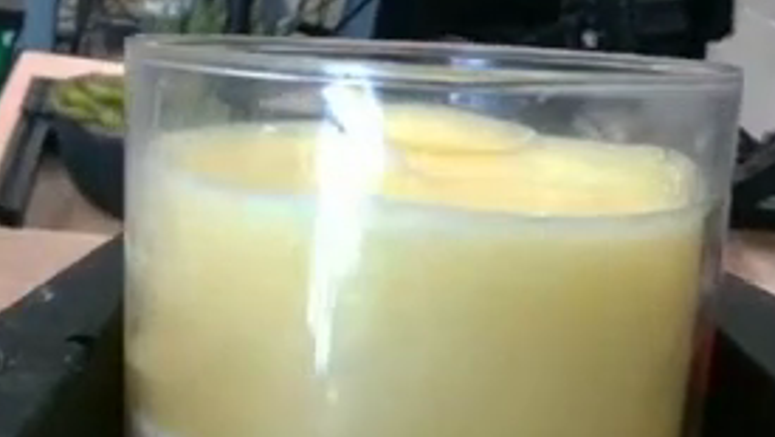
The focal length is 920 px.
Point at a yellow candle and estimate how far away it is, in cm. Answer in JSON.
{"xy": [415, 269], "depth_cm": 6.9}
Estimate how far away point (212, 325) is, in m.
0.07
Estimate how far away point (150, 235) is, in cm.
8.0
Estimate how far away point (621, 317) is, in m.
0.07
